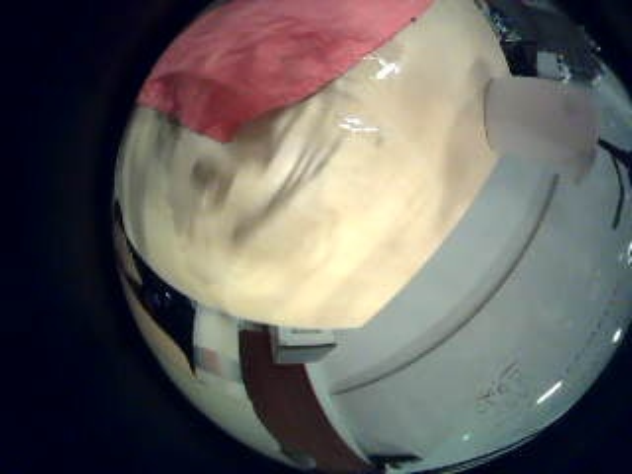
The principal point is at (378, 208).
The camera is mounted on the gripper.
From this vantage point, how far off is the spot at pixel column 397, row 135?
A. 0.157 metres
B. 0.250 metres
A. 0.157 metres

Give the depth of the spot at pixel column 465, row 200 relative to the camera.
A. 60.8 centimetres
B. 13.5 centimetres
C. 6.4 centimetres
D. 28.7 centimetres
D. 28.7 centimetres

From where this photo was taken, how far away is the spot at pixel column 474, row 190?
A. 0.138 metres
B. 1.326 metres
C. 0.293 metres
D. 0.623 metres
C. 0.293 metres

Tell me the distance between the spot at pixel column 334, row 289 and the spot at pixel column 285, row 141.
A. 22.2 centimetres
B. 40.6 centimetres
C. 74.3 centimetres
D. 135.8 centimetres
A. 22.2 centimetres

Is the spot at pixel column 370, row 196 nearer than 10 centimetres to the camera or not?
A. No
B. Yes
A. No

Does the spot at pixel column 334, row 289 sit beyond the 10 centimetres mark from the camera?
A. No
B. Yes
B. Yes

